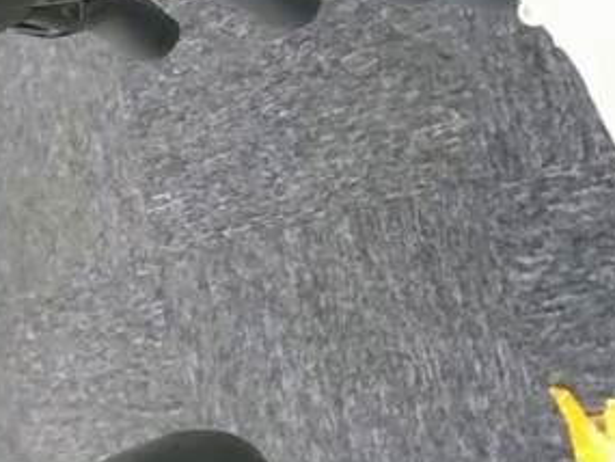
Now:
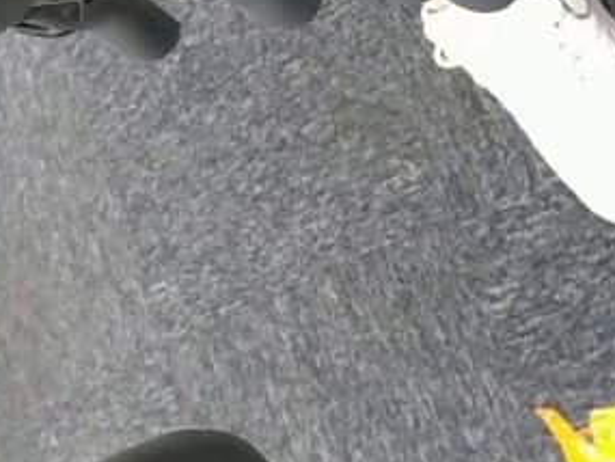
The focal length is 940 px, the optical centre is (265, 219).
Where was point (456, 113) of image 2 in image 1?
[515, 68]
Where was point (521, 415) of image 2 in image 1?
[531, 390]
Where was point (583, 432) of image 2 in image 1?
[596, 419]
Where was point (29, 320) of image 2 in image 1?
[18, 211]
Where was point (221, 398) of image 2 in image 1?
[212, 320]
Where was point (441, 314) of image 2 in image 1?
[463, 274]
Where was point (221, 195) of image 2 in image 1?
[242, 113]
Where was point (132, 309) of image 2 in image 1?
[130, 216]
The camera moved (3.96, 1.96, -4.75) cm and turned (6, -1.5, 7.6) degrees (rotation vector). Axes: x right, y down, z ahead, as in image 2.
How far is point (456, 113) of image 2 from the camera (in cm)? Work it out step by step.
Same point in image 1: (515, 68)
Lens distortion: small
Without the rotation = (515, 68) rotated by (-6, 1.5, -7.6) degrees = (522, 134)
Parallax in x = 522 - 456 = 66 px
Pixels from centre = 522 - 265 = 257 px
Depth = (focal length · move right - pixels from centre · move ahead) / parallax = (940 · 3.96 - 257 · (-4.75)) / 66 = (3722.4 - (-1220.75)) / 66 = 4943.15 / 66 = 74.9 cm
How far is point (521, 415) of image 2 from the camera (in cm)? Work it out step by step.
Same point in image 1: (531, 390)
Lens distortion: small
Without the rotation = (531, 390) rotated by (-6, 1.5, -7.6) degrees = (592, 456)
Parallax in x = 592 - 521 = 71 px
Pixels from centre = 592 - 265 = 327 px
Depth = (focal length · move right - pixels from centre · move ahead) / parallax = (940 · 3.96 - 327 · (-4.75)) / 71 = (3722.4 - (-1553.25)) / 71 = 5275.65 / 71 = 74.3 cm
